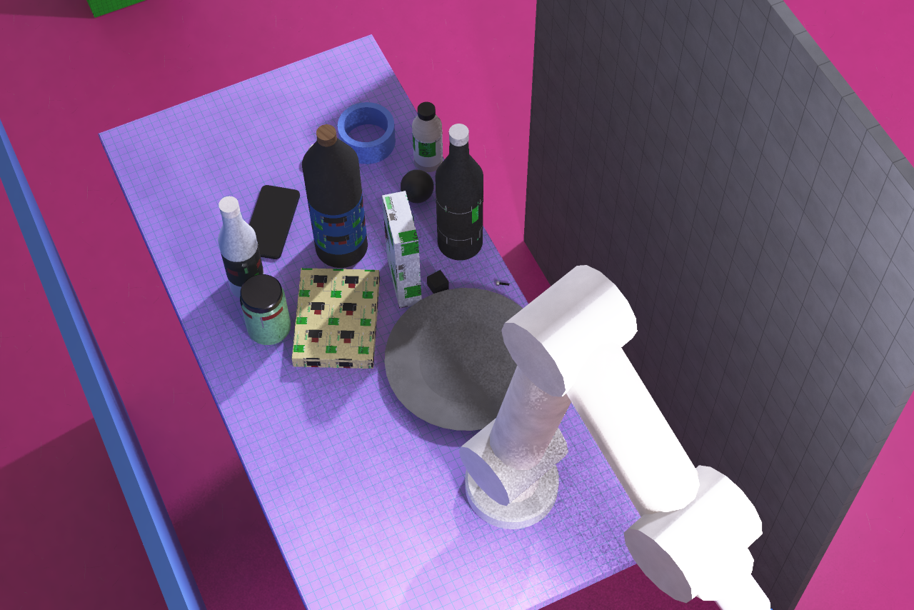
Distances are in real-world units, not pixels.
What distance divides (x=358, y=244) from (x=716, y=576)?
0.973m

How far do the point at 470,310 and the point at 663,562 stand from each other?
82.8cm

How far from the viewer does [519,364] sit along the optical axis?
70.23 inches

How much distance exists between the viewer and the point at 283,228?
99.48 inches

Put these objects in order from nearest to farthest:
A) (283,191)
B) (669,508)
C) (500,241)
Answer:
(669,508) < (283,191) < (500,241)

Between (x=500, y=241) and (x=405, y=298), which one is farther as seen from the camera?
(x=500, y=241)

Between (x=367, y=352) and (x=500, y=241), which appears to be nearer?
(x=367, y=352)

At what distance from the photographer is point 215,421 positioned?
3.391 meters

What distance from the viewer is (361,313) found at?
2.418 metres

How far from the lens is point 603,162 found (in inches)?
114.48

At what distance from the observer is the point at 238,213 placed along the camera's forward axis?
2.296 meters

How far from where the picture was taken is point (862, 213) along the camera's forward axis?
6.699 feet

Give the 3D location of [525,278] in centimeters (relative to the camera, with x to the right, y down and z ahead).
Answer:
(16.3, -6.2, 358.0)

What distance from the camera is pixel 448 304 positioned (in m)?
2.442

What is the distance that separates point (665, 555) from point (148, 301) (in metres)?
2.134

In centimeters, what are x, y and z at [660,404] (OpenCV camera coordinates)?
(42.7, 20.9, 315.0)

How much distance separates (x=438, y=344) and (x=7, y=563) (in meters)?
1.330

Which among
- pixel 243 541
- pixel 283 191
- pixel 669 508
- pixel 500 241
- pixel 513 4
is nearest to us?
pixel 669 508

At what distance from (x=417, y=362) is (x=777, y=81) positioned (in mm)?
713

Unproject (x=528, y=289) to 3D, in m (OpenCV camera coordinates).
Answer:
(0.171, -0.036, 3.564)

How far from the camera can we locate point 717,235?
2530mm

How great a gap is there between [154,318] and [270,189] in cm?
106.6

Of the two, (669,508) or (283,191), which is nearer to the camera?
(669,508)
